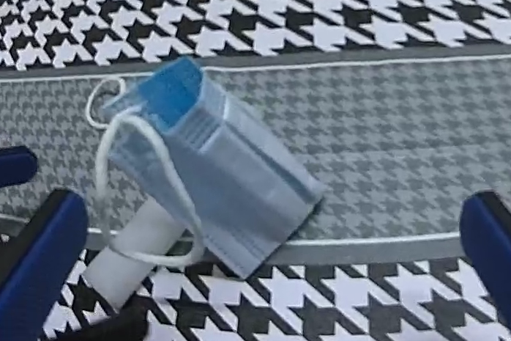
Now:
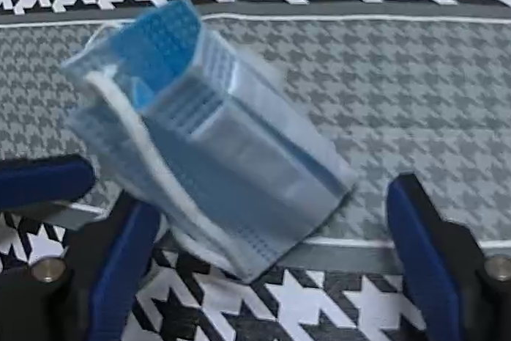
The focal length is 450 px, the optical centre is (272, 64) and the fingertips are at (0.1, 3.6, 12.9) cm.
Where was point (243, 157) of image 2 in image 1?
[235, 171]
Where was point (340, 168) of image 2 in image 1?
[311, 184]
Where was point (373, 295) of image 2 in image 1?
[344, 280]
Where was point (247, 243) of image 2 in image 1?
[241, 246]
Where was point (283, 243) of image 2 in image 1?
[270, 245]
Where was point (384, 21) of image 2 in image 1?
[342, 67]
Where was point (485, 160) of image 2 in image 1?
[429, 172]
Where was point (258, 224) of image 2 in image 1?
[249, 226]
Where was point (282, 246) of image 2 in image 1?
[269, 247]
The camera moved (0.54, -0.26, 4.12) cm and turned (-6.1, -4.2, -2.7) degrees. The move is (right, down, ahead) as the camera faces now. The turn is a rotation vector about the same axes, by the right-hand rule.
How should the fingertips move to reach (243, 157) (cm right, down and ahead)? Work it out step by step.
Match in image 1: (235, 171)
Lens distortion: small
Corrected for the turn = (235, 171) rotated by (6.1, 4.2, 2.7) degrees = (265, 120)
Shift in y = 120 - 157 = -37 px
Pixels from centre = 120 - 64 = 56 px
Depth = (focal length × move down - pixels from centre × move ahead) / shift = (450 × (-0.26) - 56 × 4.12) / (-37) = (-117 - 230.72) / (-37) = -347.72 / (-37) = 9.4 cm
Right of the camera = (x - centre x) × depth / focal length = (243 - 272) × 9.4 / 450 = -0.6 cm
Down from the camera = (y - centre y) × depth / focal length = (157 - 64) × 9.4 / 450 = 1.9 cm
From the fingertips = (right, down, depth) - fingertips = (-0.6, 1.9, 9.4) - (0.1, 3.6, 12.9) = (-0.7, -1.7, -3.5) cm
If I closed now, would that point be between the fingertips? no
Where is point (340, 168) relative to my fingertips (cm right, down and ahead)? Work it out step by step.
Match in image 1: (311, 184)
Lens distortion: too large to triangulate
Depth by eye ≈ 12.9 cm
Right of the camera = (x - centre x) × depth / focal length = (340 - 272) × 12.9 / 450 = 1.9 cm
Down from the camera = (y - centre y) × depth / focal length = (168 - 64) × 12.9 / 450 = 3.0 cm
From the fingertips = (right, down, depth) - fingertips = (1.9, 3.0, 12.9) - (0.1, 3.6, 12.9) = (1.8, -0.6, 0.0) cm
If I closed now, would that point be between the fingertips? yes
